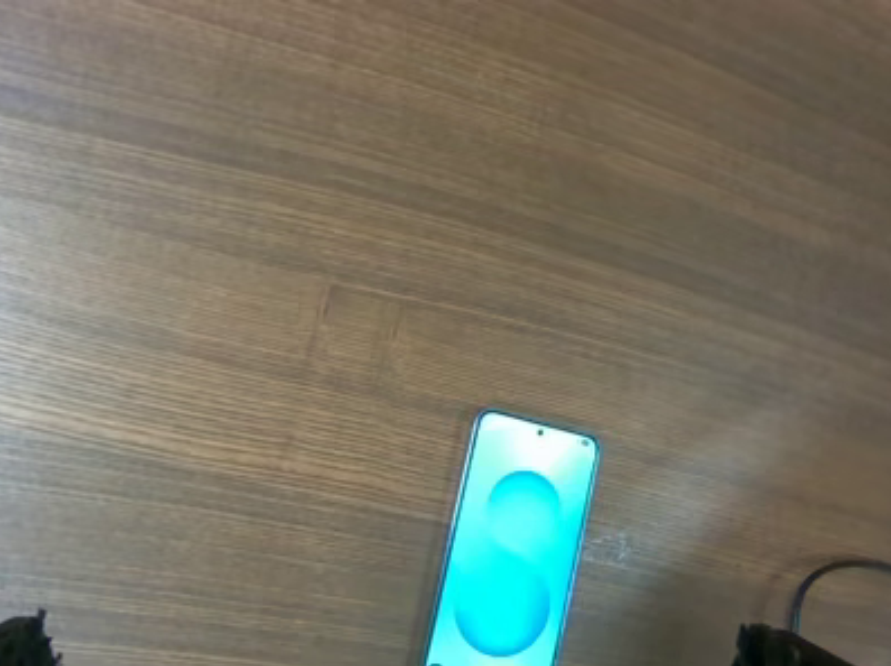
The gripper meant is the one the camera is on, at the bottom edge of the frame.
Question: Is the phone @ (528, 478) found on the right side of the jaws from the camera's view? Answer yes or no.
Answer: Yes

Question: What's the approach-axis offset to the phone @ (528, 478) from the fingertips? Round it. Say it as you would aloud.
Answer: Ten inches

